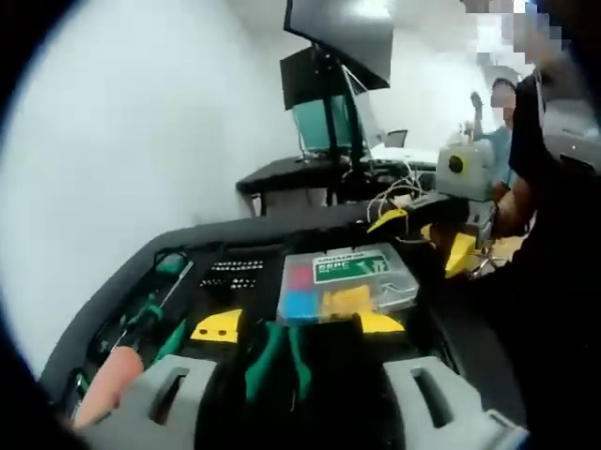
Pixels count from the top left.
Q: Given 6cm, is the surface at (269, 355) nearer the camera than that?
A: No.
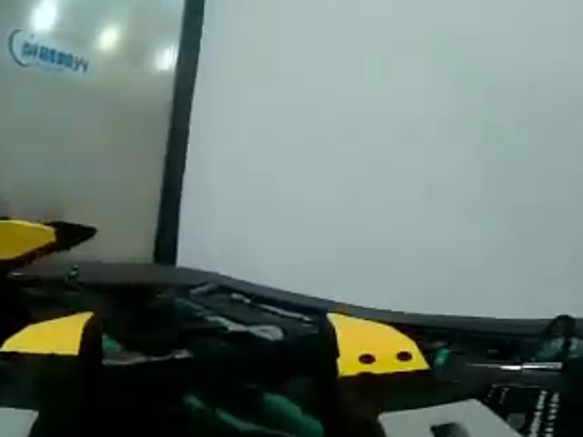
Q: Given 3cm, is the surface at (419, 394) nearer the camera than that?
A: No.
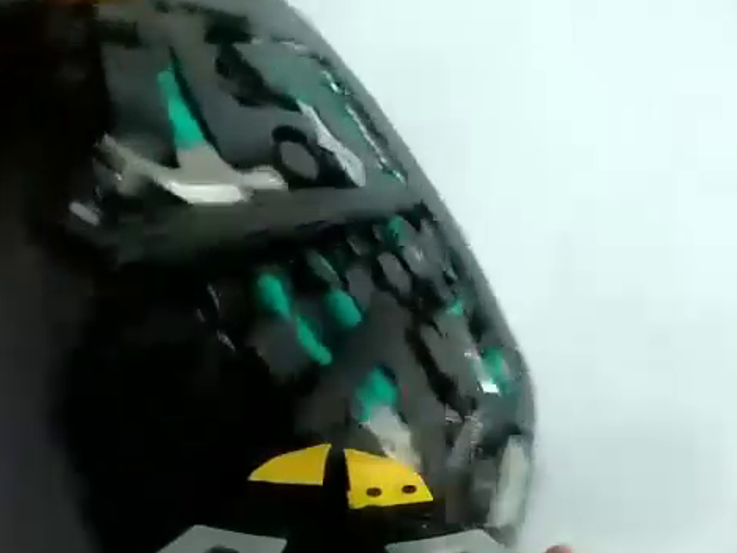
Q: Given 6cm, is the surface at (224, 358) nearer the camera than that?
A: No.
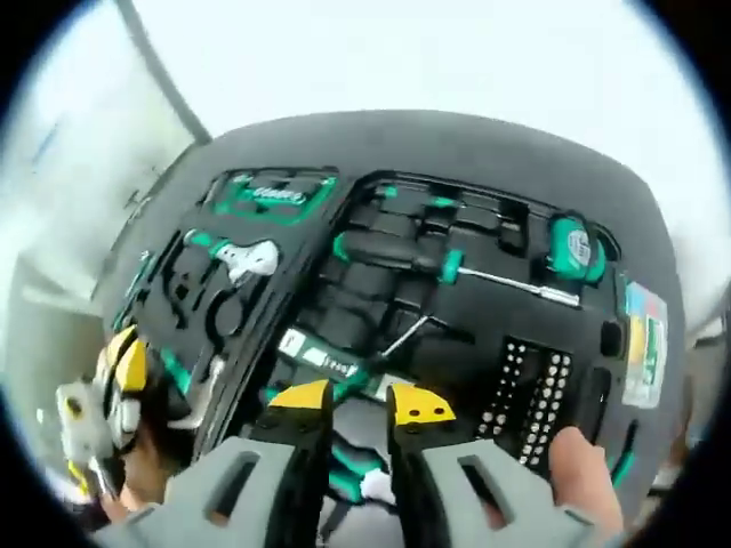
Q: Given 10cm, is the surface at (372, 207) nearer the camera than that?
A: No.
